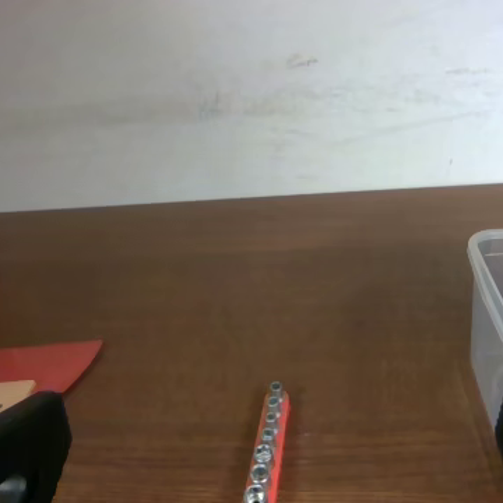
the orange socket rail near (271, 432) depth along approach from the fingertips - 12.8 cm
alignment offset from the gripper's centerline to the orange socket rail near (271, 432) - 0.8 cm to the left / 14.6 cm down
